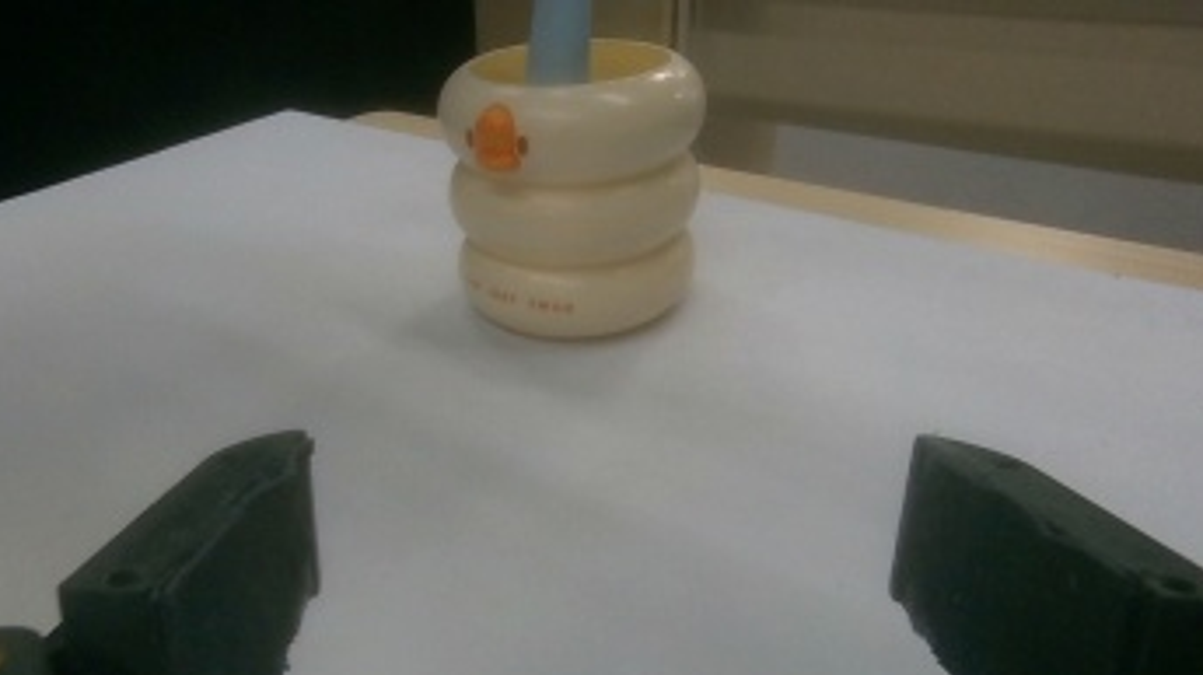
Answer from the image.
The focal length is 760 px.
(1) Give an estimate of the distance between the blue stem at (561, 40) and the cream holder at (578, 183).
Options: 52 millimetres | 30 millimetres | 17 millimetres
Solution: 52 millimetres
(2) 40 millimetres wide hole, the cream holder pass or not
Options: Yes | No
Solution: No
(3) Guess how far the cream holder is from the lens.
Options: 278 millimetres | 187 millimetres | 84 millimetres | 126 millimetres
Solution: 278 millimetres
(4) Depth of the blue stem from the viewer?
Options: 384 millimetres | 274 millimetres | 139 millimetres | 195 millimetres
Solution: 274 millimetres
